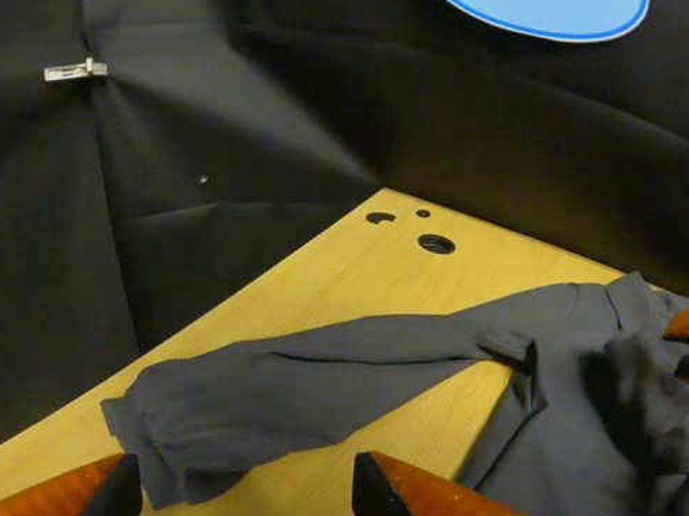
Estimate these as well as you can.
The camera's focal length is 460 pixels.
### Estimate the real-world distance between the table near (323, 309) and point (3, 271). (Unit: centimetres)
47.0 centimetres

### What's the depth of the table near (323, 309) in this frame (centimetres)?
45.3 centimetres

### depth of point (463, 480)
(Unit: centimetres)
28.8 centimetres

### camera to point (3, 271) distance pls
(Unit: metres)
0.510 metres

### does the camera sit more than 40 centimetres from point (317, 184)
yes

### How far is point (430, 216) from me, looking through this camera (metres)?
0.693 metres

